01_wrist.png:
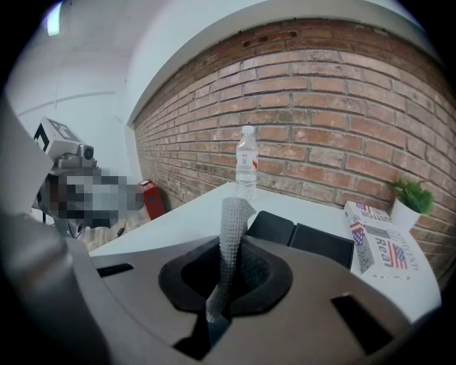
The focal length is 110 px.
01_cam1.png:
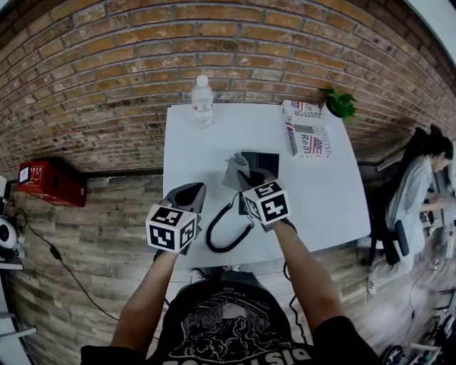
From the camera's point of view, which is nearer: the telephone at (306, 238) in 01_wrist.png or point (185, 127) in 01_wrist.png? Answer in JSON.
{"value": "telephone at (306, 238) in 01_wrist.png"}
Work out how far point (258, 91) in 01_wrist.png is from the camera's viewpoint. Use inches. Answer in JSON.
{"value_in": 12.6}
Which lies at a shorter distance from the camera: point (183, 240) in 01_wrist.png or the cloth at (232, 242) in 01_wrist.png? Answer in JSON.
{"value": "cloth at (232, 242) in 01_wrist.png"}
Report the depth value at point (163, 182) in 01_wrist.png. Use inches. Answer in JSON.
{"value_in": 43.5}
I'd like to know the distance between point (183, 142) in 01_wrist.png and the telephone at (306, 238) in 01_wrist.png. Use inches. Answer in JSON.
{"value_in": 30.1}
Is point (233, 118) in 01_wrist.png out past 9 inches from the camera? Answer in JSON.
{"value": true}
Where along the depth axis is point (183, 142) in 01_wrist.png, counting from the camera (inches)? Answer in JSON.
{"value_in": 26.2}
